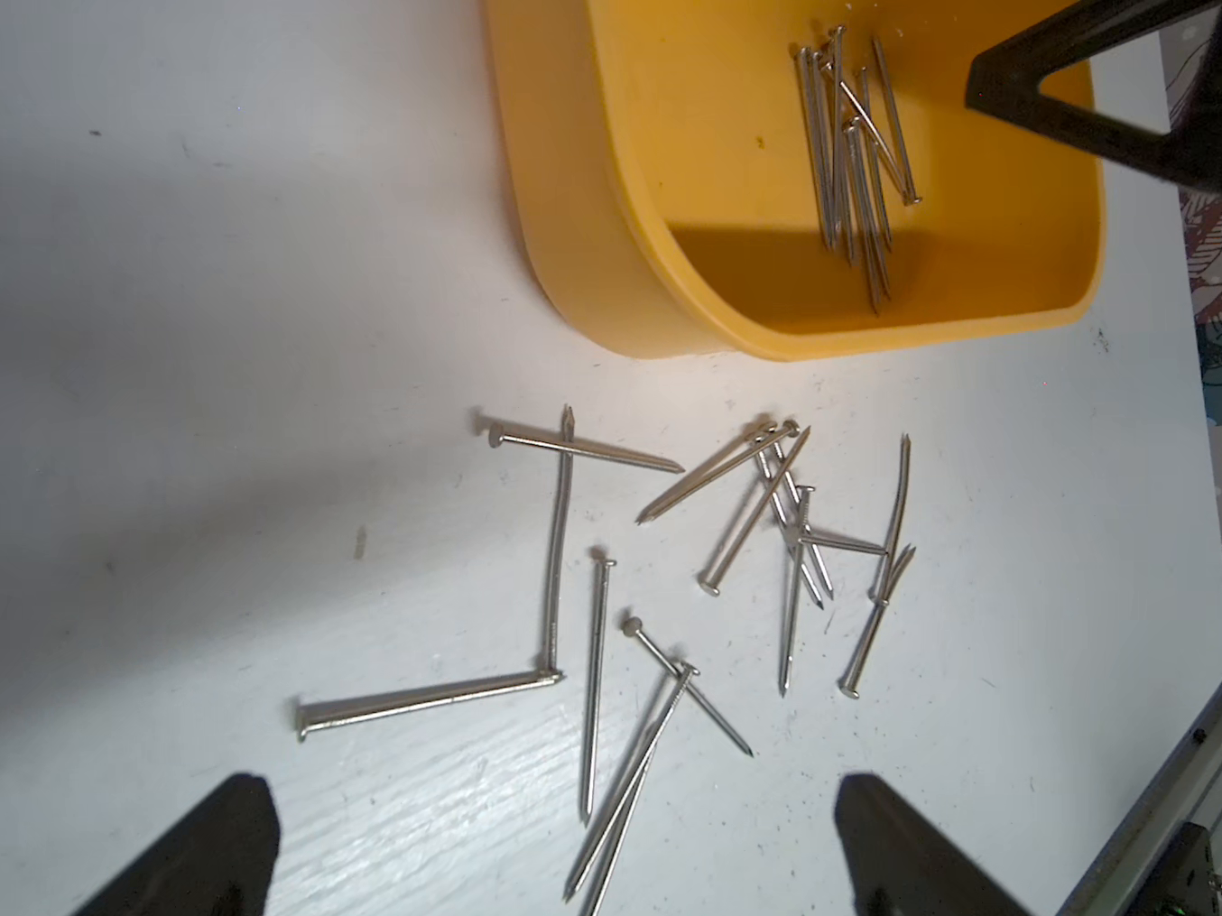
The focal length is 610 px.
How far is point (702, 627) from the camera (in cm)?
21.1
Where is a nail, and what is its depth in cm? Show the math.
Pixel: (327, 714)
Endpoints: (296, 724), (526, 672)
Apparent size = √((526 − 296)² + (724 − 672)²) = 236 px
Actual size ≈ 6.1 cm
Depth = focal length × actual size ÷ apparent size = 610 × 6.1 ÷ 236 = 15.8 cm
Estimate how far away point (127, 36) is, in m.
0.134
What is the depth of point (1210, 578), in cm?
48.5
